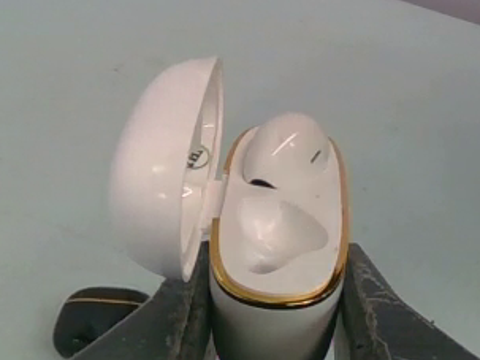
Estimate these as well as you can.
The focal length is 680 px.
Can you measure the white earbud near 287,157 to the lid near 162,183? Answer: about 0.029 metres
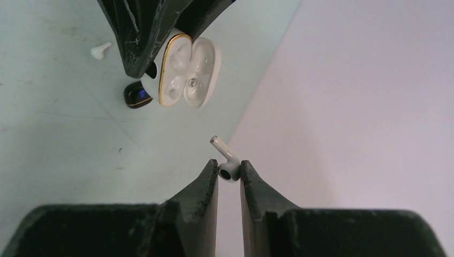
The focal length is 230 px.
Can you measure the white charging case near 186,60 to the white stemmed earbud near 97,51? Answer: about 0.237 metres
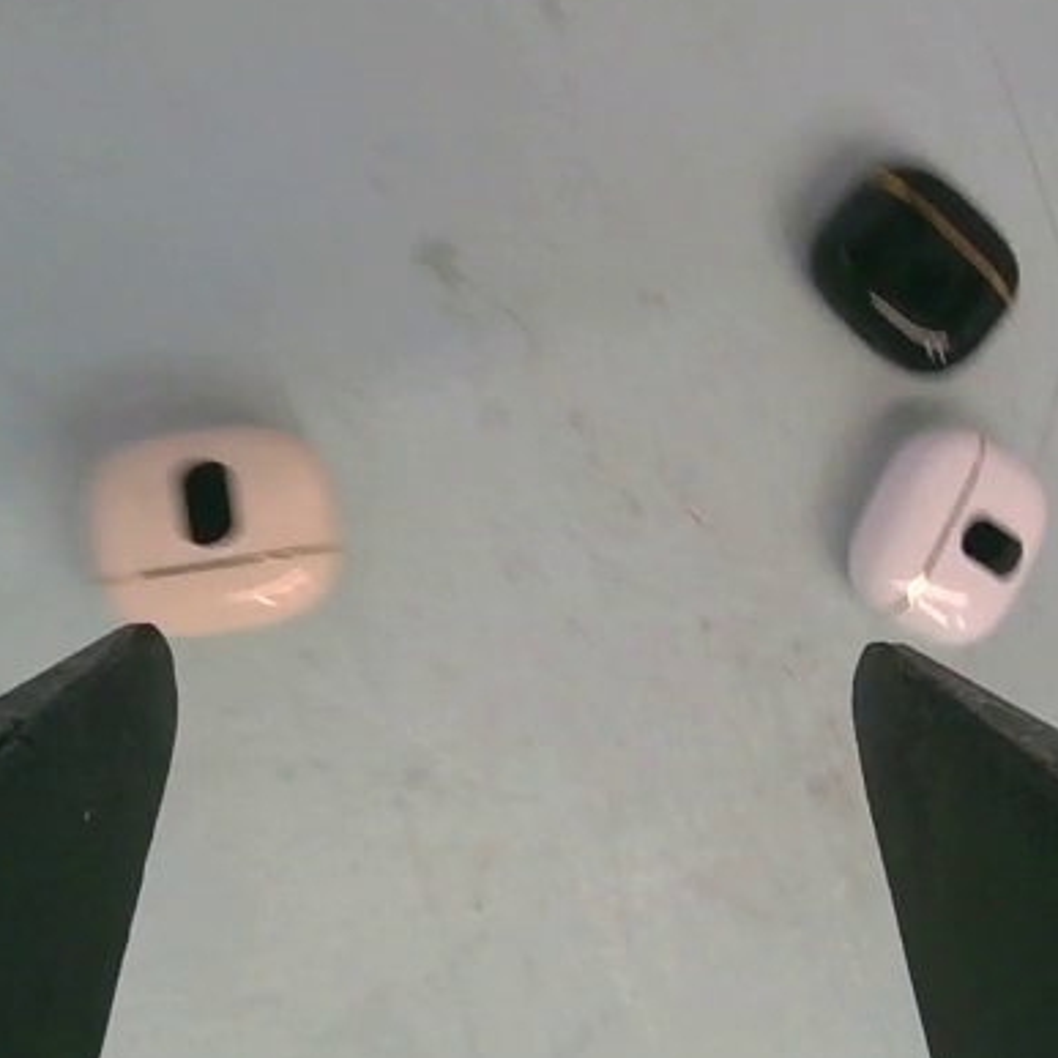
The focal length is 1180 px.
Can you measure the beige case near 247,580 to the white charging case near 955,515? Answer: about 0.173 metres
